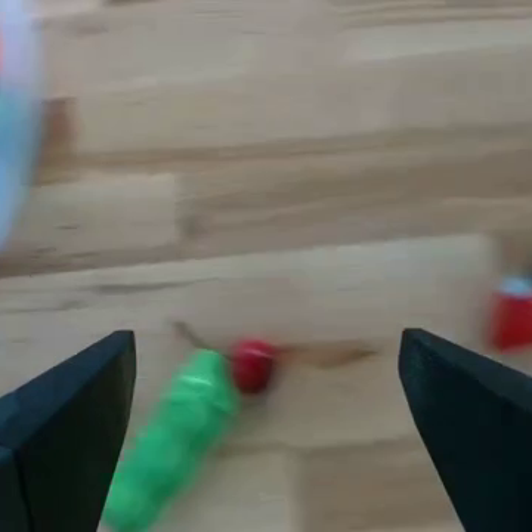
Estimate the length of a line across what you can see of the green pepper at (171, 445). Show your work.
Physical size ~ 2.8 cm
Opposite edges: (144, 427), (199, 463)
Apparent size = sqrt((199 - 144)**2 + (463 - 427)**2) = 66 px
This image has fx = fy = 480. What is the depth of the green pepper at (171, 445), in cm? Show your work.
Depth = focal length * physical size / apparent size = 480 * 2.8 / 66 = 20.4 cm
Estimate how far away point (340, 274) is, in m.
0.225
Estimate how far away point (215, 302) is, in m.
0.228
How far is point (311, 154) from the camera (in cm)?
23.1
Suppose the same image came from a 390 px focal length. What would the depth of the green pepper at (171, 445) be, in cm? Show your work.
Depth = focal length * physical size / apparent size = 390 * 2.8 / 66 = 16.5 cm
